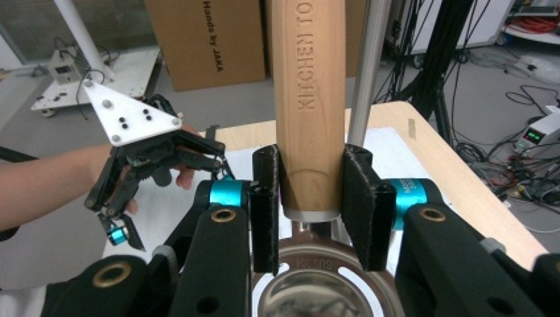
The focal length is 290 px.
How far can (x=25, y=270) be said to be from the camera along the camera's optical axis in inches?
43.04

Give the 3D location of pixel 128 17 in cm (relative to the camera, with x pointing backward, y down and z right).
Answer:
(-214.6, -105.8, -113.6)

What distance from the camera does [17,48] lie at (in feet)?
7.255

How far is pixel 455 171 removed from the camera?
0.492 meters

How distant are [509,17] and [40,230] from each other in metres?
3.201

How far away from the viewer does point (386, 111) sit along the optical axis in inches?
24.52

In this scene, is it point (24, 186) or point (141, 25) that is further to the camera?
point (141, 25)

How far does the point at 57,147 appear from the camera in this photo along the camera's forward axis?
1.577 m

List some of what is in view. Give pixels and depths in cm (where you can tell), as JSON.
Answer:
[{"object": "engraved wooden handle", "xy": [308, 99], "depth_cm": 8.7}, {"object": "metal bowl", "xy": [324, 291]}]

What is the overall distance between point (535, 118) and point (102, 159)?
203.5cm

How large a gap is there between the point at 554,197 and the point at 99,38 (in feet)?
9.639

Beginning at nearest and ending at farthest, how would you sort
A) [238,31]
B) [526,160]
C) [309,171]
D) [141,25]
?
[309,171] → [526,160] → [238,31] → [141,25]

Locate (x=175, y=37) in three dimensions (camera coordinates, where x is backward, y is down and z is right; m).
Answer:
(-1.660, -0.700, -0.608)

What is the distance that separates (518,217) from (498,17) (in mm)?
1618

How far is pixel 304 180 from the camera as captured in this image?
0.090 m

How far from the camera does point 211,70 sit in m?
1.844

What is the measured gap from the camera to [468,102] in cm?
170.1

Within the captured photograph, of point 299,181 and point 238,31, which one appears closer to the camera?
point 299,181
